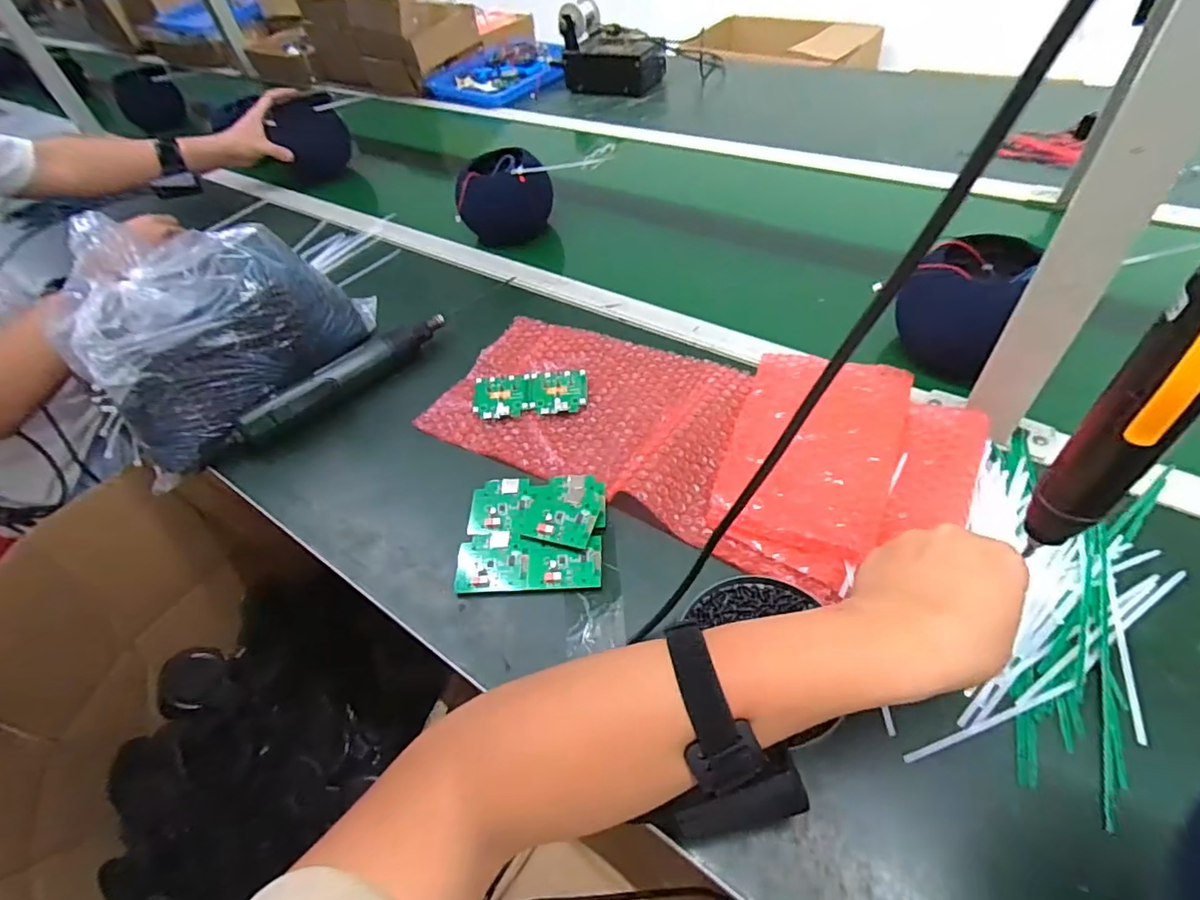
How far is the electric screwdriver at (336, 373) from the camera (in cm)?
60.0
